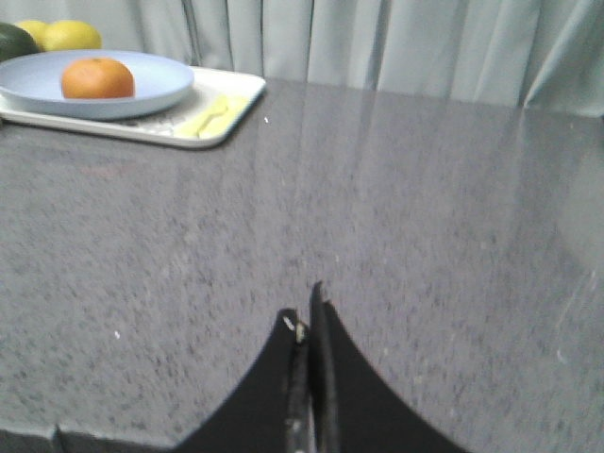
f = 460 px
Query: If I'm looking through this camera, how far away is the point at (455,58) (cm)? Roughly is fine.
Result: Seen from the camera, the point at (455,58) lies at a depth of 70 cm.
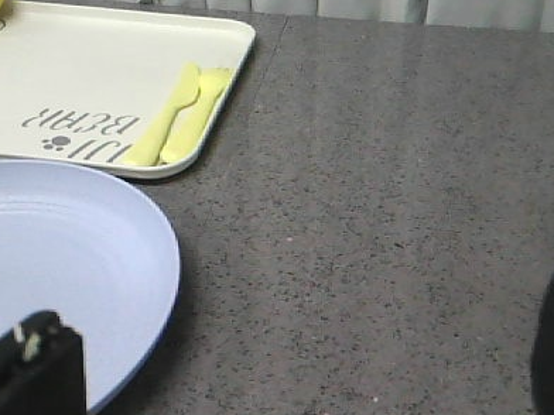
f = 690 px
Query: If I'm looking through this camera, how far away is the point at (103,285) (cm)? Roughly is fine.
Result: Seen from the camera, the point at (103,285) lies at a depth of 39 cm.
